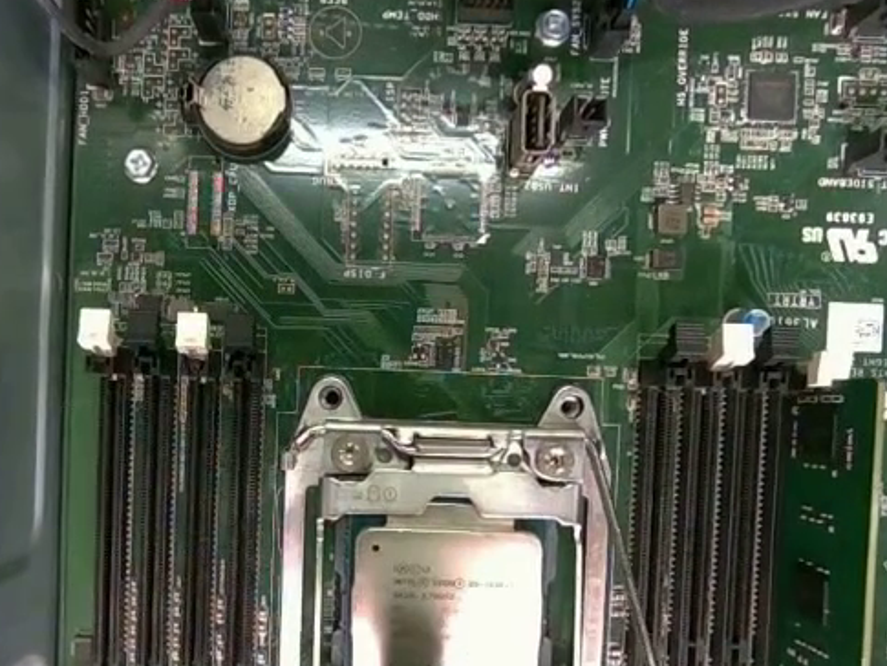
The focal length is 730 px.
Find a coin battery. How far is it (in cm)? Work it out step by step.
Location: (238, 105)
Opposite edges: (208, 66), (282, 151)
Size in pixels = √((282 - 208)² + (151 - 66)²) = 113 px
True size ≈ 2.4 cm
Depth = focal length · true size / size in pixels = 730 · 2.4 / 113 = 15.5 cm
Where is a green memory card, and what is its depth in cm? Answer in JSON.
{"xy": [820, 613], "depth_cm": 14.9}
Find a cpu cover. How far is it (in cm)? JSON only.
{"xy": [300, 613], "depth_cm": 16.8}
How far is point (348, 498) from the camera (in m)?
0.163
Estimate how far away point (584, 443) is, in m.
0.163
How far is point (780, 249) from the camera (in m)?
0.168
